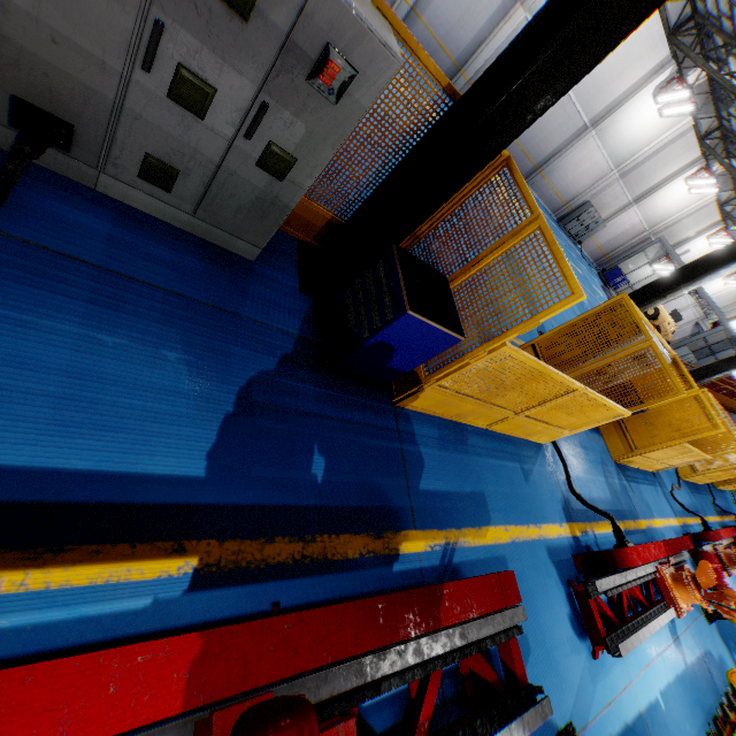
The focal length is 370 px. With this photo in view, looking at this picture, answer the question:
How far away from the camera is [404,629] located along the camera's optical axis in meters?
2.40

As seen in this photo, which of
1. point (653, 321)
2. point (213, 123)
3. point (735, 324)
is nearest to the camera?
point (213, 123)

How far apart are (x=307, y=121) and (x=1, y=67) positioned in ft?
6.08

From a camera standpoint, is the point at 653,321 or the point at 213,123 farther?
the point at 653,321

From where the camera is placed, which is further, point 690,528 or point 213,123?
point 690,528

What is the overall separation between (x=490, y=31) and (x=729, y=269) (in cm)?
1541

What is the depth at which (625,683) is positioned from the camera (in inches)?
199

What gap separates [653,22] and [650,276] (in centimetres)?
1837

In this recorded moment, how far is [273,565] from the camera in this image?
8.61ft

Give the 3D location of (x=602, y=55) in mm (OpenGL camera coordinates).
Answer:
(1692, 2257, -2660)

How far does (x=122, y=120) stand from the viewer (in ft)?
8.43

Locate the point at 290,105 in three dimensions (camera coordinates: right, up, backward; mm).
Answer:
(-552, 1869, -2617)

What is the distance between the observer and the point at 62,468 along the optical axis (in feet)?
6.85

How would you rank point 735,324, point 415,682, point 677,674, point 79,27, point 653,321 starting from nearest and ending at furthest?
point 79,27
point 415,682
point 677,674
point 653,321
point 735,324

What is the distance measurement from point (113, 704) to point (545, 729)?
14.0 ft

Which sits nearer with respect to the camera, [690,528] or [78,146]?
[78,146]

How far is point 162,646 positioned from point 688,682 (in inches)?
362

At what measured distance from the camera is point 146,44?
2.24 metres

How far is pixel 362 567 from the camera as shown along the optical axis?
311cm

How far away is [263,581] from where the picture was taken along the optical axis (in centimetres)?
254

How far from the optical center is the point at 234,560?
2469 millimetres

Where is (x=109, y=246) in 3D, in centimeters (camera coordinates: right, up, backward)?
(-201, 95, -287)

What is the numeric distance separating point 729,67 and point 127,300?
26467mm
